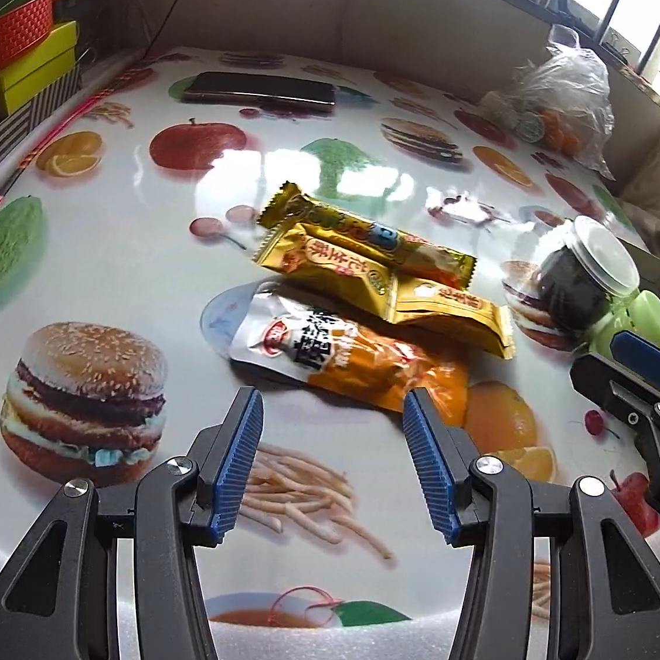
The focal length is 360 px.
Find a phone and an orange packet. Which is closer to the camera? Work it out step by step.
Phone: at (210, 87), depth ≈ 32.1 cm
Orange packet: at (291, 333), depth ≈ 17.2 cm
Compare the depths: 17.2 < 32.1
Closer to the camera: orange packet
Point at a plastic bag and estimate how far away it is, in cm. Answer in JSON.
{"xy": [555, 105], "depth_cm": 39.5}
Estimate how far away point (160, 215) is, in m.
0.21
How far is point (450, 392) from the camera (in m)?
0.17
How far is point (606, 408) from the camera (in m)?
0.11
